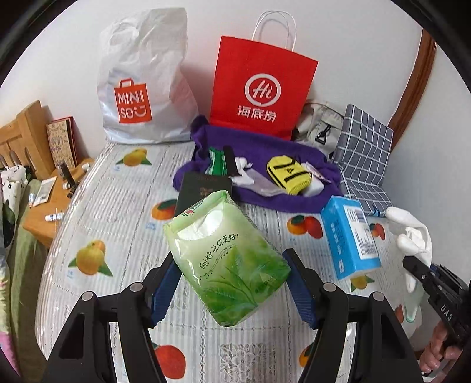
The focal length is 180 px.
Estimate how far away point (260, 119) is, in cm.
41.7
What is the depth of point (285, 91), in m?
0.35
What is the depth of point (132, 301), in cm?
6.3
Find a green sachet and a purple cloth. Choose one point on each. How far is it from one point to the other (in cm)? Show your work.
Green sachet: pixel (218, 247), depth ≈ 10.0 cm
Purple cloth: pixel (257, 148), depth ≈ 45.1 cm
Difference in the image plane ≈ 18.6 cm
Depth difference = 45.1 − 10.0 = 35.1 cm
Straight-line distance = √(difference in the image plane² + depth difference²) = √(18.6² + 35.1²) = 39.7 cm
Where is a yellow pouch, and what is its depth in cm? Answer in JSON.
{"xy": [288, 174], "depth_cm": 35.0}
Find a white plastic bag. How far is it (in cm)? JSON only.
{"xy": [147, 102], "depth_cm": 28.9}
